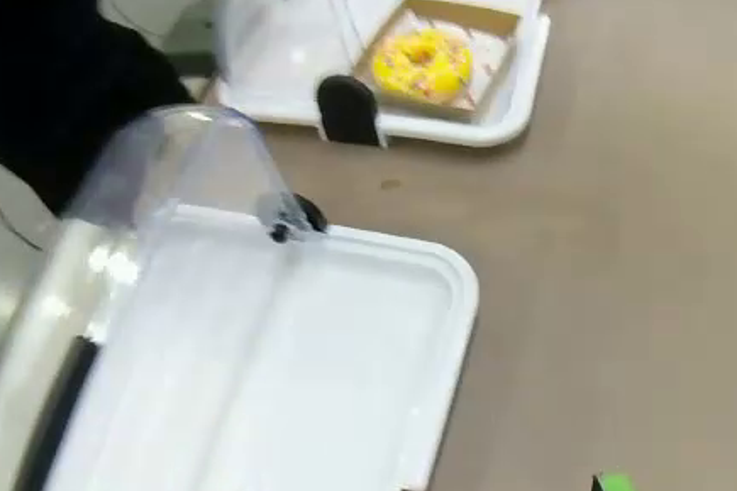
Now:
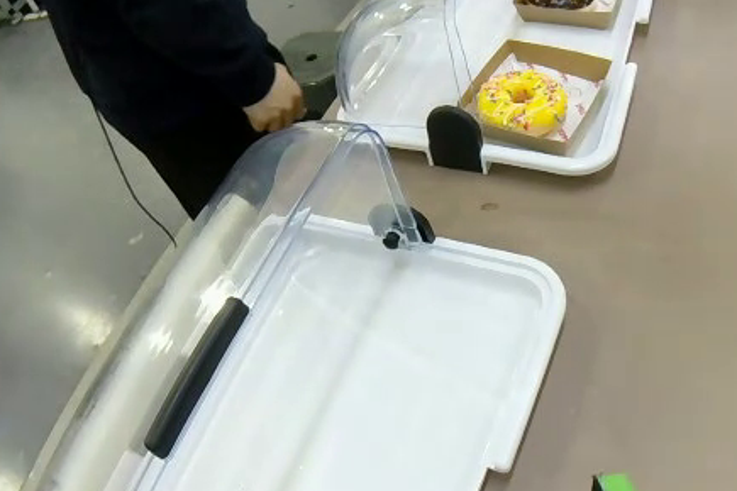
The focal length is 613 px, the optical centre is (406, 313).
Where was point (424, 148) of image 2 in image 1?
[315, 122]
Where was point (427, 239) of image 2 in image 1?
[320, 228]
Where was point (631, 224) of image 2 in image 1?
[549, 197]
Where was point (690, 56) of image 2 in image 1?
[610, 8]
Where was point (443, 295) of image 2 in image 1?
[340, 291]
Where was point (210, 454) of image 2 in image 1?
[103, 486]
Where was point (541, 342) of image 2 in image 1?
[452, 343]
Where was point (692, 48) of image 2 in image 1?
out of view
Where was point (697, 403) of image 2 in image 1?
[632, 400]
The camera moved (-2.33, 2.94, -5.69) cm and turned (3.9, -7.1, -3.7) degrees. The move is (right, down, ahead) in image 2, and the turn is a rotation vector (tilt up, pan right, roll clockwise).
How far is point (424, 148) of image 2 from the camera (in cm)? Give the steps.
In image 1: (315, 122)
Lens distortion: too large to triangulate
Depth ≈ 60.7 cm
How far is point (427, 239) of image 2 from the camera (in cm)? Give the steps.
In image 1: (320, 228)
Lens distortion: small
Corrected for the turn = (320, 228) rotated by (-3.9, 7.1, 3.7) degrees = (401, 268)
Parallax in y = 268 - 239 = 29 px
Pixels from centre = 268 - 313 = -45 px
Depth = (focal length × move down - pixels from centre × move ahead) / parallax = (613 × 2.94 - (-45) × (-5.69)) / 29 = (1802.22 - 256.05) / 29 = 1546.17 / 29 = 53.3 cm
